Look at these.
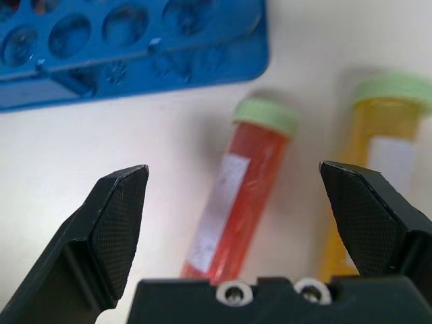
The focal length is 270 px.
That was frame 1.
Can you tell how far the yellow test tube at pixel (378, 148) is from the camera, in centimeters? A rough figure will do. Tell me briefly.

It's roughly 11 centimetres from the lens.

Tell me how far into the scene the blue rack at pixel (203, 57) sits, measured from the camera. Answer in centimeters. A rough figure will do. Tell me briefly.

15 centimetres or so.

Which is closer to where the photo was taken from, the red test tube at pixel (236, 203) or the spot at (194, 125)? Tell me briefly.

Should be the red test tube at pixel (236, 203).

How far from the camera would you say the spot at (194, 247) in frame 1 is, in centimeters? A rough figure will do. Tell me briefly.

I'd say 13 centimetres.

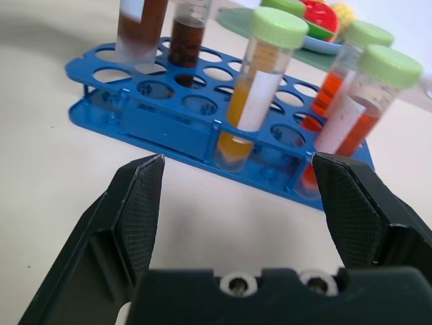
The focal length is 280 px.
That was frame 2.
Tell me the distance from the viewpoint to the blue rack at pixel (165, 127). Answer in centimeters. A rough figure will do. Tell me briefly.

Somewhere near 20 centimetres.

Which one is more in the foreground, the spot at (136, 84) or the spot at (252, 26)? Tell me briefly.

The spot at (252, 26) is nearer the lens.

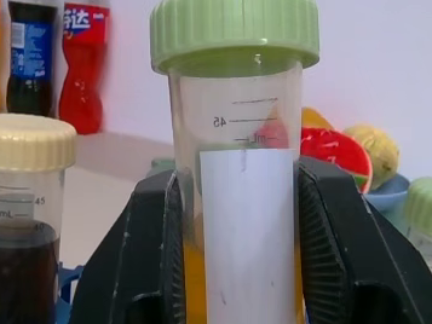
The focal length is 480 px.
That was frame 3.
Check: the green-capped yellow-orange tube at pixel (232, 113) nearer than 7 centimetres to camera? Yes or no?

no

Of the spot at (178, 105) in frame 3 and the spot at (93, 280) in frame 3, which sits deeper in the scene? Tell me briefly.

The spot at (178, 105) in frame 3 sits farther back.

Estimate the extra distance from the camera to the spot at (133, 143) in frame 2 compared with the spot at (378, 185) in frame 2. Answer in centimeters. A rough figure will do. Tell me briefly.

About 15 centimetres.

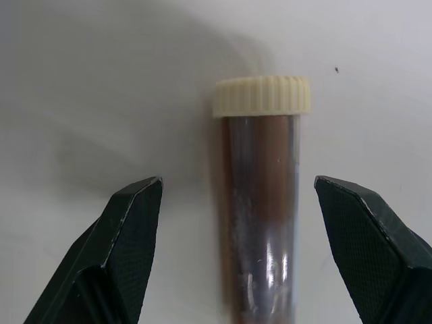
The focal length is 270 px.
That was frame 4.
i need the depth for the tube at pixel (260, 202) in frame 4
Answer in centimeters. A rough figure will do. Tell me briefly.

10 centimetres, roughly.

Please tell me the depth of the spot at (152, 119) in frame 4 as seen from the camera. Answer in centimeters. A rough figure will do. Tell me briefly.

The spot at (152, 119) in frame 4 sits about 10 centimetres away.

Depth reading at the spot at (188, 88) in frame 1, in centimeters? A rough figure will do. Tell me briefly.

I'd say 17 centimetres.

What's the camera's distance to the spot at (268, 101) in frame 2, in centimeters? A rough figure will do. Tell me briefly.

Its depth is about 19 centimetres.

